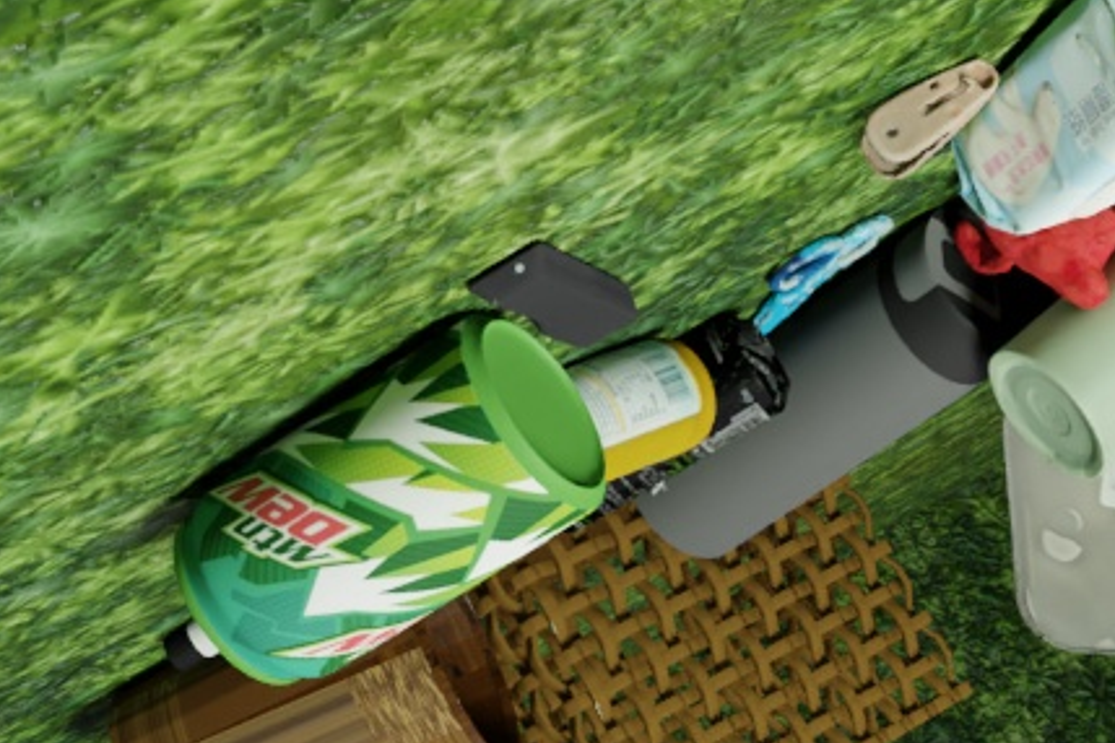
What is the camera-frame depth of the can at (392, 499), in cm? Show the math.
Edges: (190, 630), (577, 387)
True size across the view ≈ 16.7 cm
Apparent size = √((577 − 190)² + (630 − 387)²) = 457 px
Focal length ≈ 2380 px
Distance from the camera = focal length × true size ÷ apparent size = 2380 × 16.7 ÷ 457 = 87.0 cm
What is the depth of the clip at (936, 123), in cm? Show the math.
Edges: (864, 159), (995, 67)
True size across the view ≈ 6.1 cm
Apparent size = √((995 − 864)² + (159 − 67)²) = 160 px
Distance from the camera = focal length × true size ÷ apparent size = 2380 × 6.1 ÷ 160 = 90.7 cm
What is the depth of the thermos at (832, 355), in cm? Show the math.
Edges: (678, 551), (1007, 278)
True size across the view ≈ 21.9 cm
Apparent size = √((1007 − 678)² + (551 − 278)²) = 428 px
Distance from the camera = focal length × true size ÷ apparent size = 2380 × 21.9 ÷ 428 = 121.8 cm
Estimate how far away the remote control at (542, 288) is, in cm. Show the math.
Edges: (499, 261), (624, 327)
True size across the view ≈ 5.2 cm
Apparent size = √((624 − 499)² + (327 − 261)²) = 141 px
Distance from the camera = focal length × true size ÷ apparent size = 2380 × 5.2 ÷ 141 = 87.8 cm
